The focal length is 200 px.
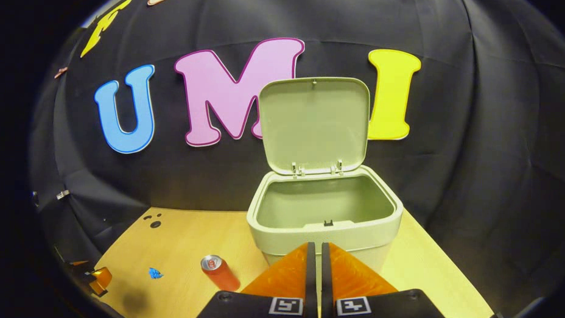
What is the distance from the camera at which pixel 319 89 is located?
0.31 metres

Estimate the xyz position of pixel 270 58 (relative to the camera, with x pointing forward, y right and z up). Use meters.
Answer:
(0.417, -0.039, 0.274)

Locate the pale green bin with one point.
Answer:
(322, 223)

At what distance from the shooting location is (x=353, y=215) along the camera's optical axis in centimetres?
38.8

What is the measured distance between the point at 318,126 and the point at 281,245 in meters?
0.23

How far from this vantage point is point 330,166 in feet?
1.16

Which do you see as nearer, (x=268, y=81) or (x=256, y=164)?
(x=268, y=81)

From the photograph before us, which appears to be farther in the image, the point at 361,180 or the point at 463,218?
the point at 463,218

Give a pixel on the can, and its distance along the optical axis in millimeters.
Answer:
(220, 272), 335 millimeters

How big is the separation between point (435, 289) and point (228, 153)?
66.7 centimetres

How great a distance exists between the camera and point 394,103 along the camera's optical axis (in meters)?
0.45

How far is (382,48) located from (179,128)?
60.6cm

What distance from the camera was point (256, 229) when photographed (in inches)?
7.88

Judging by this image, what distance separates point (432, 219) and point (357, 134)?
664 mm

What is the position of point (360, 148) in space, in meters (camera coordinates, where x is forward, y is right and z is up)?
(0.340, 0.143, 0.023)

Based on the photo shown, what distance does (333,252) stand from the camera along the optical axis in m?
0.12

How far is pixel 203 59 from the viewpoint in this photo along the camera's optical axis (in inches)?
16.43

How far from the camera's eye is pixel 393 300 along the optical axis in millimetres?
53

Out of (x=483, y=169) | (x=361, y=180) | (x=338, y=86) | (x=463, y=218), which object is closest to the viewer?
(x=338, y=86)
